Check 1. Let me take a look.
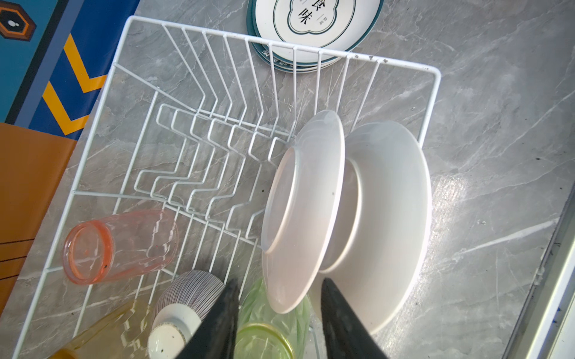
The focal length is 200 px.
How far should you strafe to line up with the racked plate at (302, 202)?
0.017 metres to the right

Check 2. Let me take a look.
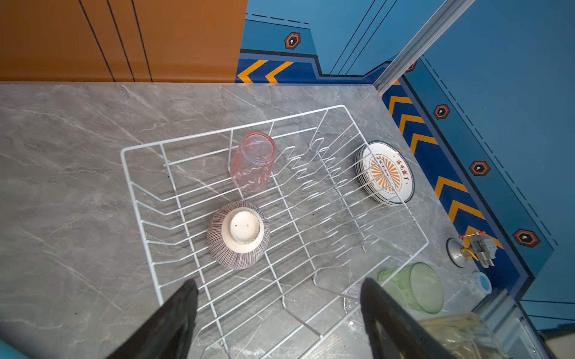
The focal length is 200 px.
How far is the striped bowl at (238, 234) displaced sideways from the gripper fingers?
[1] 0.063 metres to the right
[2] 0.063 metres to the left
[2]

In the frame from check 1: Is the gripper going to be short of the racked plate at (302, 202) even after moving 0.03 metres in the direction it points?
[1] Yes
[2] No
[1]

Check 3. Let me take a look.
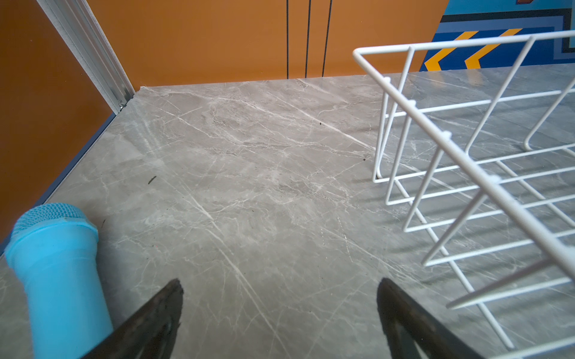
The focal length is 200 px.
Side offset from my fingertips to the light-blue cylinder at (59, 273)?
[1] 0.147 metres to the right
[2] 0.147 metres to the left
[2]

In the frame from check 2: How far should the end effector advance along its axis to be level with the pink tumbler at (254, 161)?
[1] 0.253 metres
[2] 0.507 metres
[1]

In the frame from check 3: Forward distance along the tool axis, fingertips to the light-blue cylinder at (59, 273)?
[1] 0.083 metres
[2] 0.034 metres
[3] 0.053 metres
[2]

